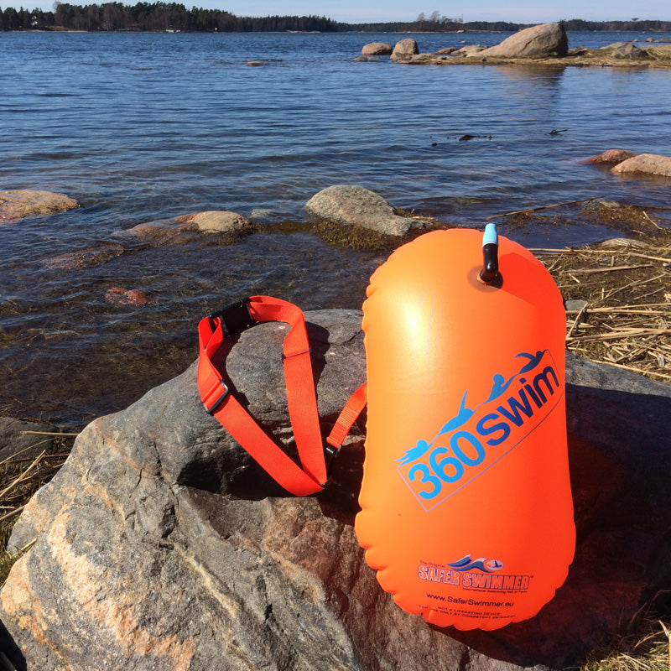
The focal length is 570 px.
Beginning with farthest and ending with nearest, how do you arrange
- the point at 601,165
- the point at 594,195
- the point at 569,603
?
1. the point at 601,165
2. the point at 594,195
3. the point at 569,603

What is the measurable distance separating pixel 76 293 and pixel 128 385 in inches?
85.8

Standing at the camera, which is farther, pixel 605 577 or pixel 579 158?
pixel 579 158

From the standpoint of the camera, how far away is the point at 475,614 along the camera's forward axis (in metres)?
2.02

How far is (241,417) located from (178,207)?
815cm

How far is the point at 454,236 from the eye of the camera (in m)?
2.30

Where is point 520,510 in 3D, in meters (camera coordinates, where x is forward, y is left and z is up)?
(1.97, -0.63, -0.60)

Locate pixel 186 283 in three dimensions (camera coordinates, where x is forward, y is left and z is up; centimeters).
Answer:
(690, 179, 63)

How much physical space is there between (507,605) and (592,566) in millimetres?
817

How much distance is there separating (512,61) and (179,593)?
46442 millimetres

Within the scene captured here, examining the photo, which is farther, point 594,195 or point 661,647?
point 594,195

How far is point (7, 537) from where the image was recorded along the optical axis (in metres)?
3.49

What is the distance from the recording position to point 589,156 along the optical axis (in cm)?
1431

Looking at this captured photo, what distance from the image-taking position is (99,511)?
2826mm

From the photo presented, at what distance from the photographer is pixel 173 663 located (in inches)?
93.4

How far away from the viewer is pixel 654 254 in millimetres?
7105

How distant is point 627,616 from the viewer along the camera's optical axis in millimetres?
2453

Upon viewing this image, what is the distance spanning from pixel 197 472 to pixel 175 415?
29cm

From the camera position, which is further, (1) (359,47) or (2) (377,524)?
(1) (359,47)

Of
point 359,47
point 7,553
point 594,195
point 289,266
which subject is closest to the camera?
point 7,553

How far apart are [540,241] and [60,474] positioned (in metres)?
7.37

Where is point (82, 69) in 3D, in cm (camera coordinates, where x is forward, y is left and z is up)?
(3497, 1541, 1623)

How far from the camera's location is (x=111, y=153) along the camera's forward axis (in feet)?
44.1
